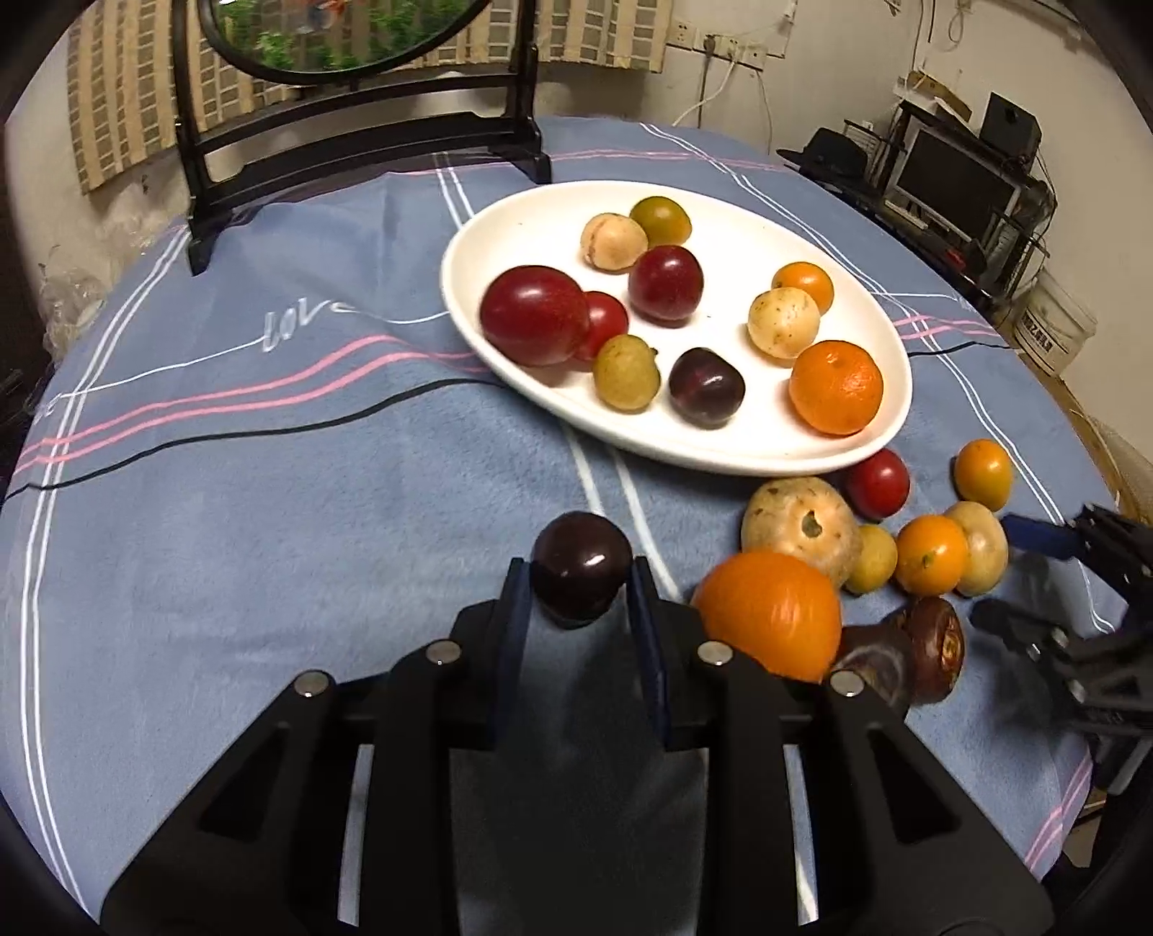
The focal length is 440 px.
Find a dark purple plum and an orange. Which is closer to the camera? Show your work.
Dark purple plum: pixel (581, 567), depth: about 10.7 cm
Orange: pixel (837, 387), depth: about 16.1 cm
Compare the depths: 10.7 < 16.1
Answer: dark purple plum
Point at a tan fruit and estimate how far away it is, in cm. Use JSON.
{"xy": [800, 520], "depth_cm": 12.9}
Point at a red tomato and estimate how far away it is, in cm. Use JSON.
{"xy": [876, 484], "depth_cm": 15.0}
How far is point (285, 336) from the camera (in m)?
0.191
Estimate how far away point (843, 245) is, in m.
0.337
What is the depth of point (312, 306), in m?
0.193
